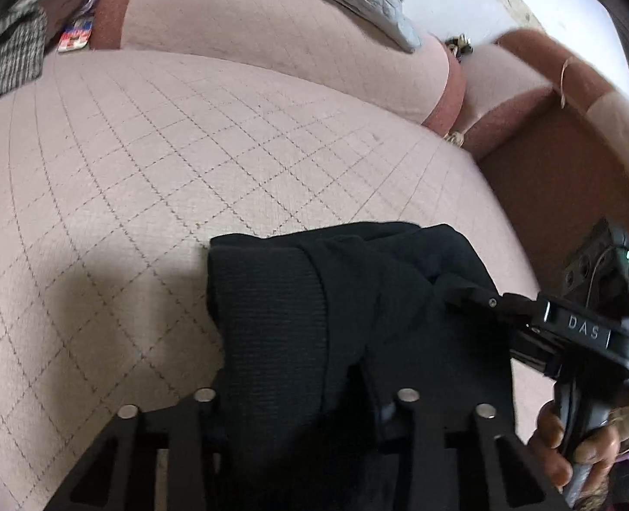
What distance separates pixel (x=185, y=214) from the camera? Answer in a sentence.
Answer:
From where the picture was taken, pixel (x=185, y=214) is about 0.156 m away.
What distance separates pixel (x=484, y=84) from the camera? Answer in a sentence.
Answer:
From where the picture was taken, pixel (x=484, y=84) is about 0.479 m away.
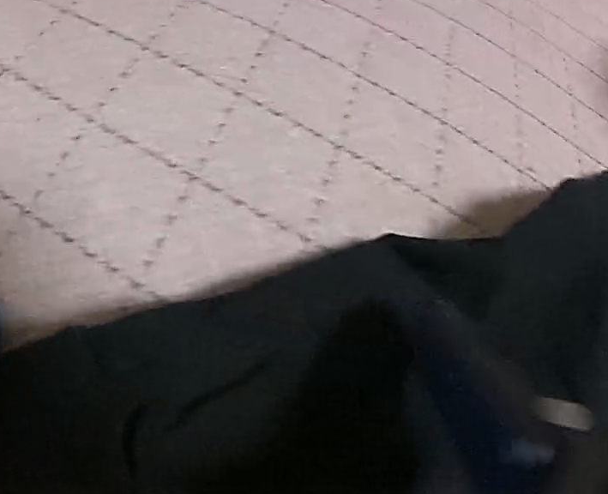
What distance separates pixel (x=351, y=419) from the camera? Answer in a sentence.
Answer:
From where the picture was taken, pixel (x=351, y=419) is about 0.117 m away.
What distance separates pixel (x=33, y=484) from the camera? Answer in a sentence.
Answer:
From where the picture was taken, pixel (x=33, y=484) is about 0.085 m away.
